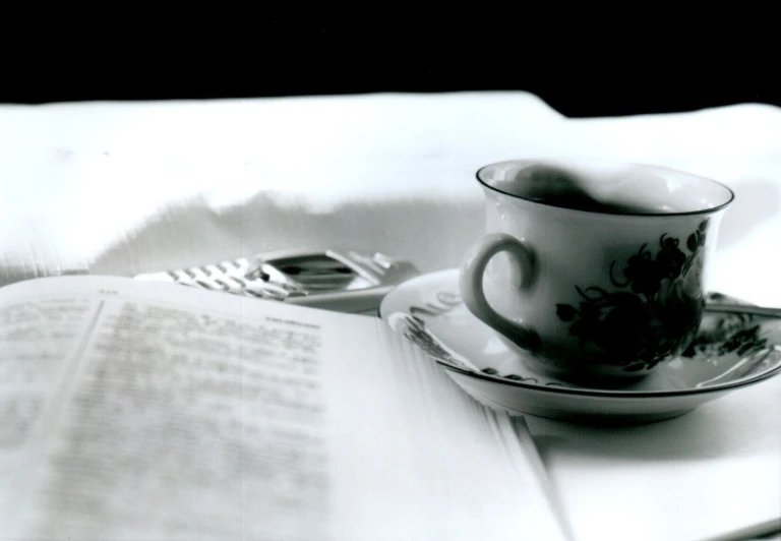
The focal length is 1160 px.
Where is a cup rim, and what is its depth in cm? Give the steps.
Location: (609, 212)
Endpoints: (475, 177), (733, 199)
Size in pixels = √((733 − 475)² + (199 − 177)²) = 259 px
Physical size ≈ 8.4 cm
Distance from the camera = focal length × physical size ÷ size in pixels = 1160 × 8.4 ÷ 259 = 37.6 cm
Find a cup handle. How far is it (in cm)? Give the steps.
Location: (517, 280)
Endpoints: (487, 235), (513, 342)
Size in pixels = √((513 − 487)² + (342 − 235)²) = 110 px
Physical size ≈ 3.6 cm
Distance from the camera = focal length × physical size ÷ size in pixels = 1160 × 3.6 ÷ 110 = 38.0 cm
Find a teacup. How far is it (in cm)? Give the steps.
Location: (592, 263)
Endpoints: (460, 278), (712, 251)
Size in pixels = √((712 − 460)² + (278 − 251)²) = 253 px
Physical size ≈ 8.4 cm
Distance from the camera = focal length × physical size ÷ size in pixels = 1160 × 8.4 ÷ 253 = 38.5 cm
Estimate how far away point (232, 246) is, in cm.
53.8
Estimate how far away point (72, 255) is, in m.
0.457
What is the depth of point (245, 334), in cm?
36.4
